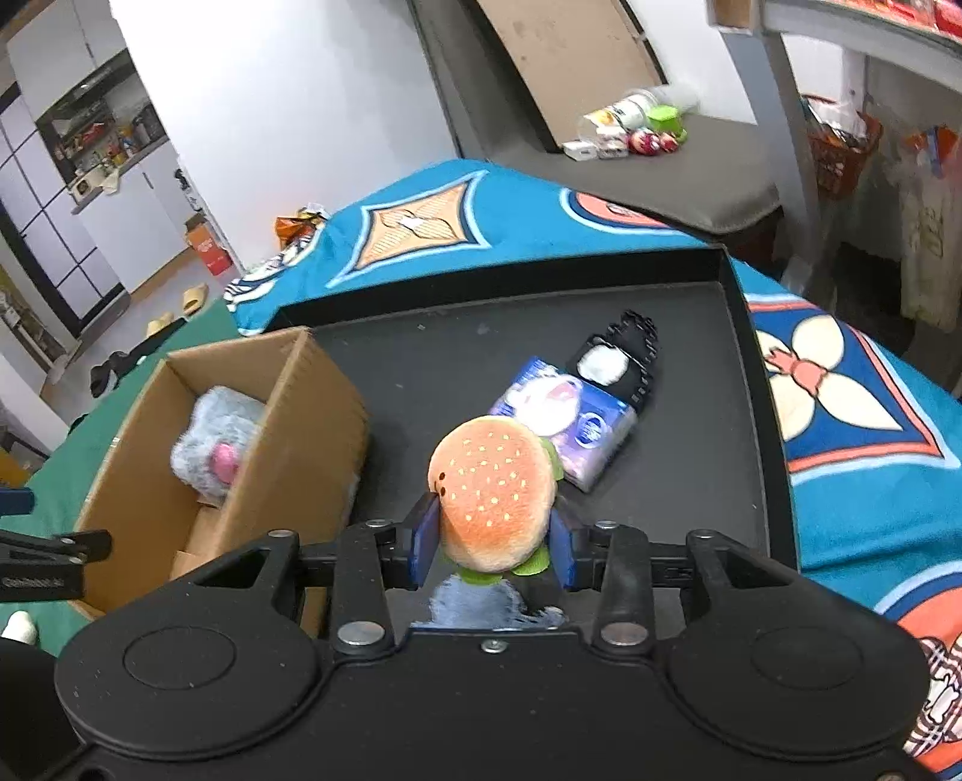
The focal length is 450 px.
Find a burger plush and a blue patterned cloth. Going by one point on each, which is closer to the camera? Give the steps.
Burger plush: pixel (492, 470), depth ~ 13.5 cm
Blue patterned cloth: pixel (873, 437), depth ~ 20.5 cm
Comparison: 13.5 < 20.5
Closer: burger plush
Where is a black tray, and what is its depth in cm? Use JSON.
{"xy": [428, 351], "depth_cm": 35.4}
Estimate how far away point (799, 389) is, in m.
0.243
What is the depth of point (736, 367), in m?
0.264
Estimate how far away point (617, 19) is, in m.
0.642
